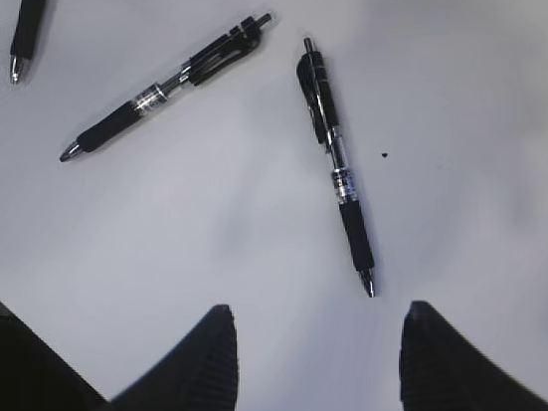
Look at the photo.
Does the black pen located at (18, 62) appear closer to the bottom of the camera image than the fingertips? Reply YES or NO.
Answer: NO
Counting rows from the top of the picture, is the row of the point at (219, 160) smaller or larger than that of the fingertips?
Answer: smaller
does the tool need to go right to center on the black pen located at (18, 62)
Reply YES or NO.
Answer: NO
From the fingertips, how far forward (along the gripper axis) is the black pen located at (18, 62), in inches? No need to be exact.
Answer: 8
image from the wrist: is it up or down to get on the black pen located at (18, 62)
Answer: up
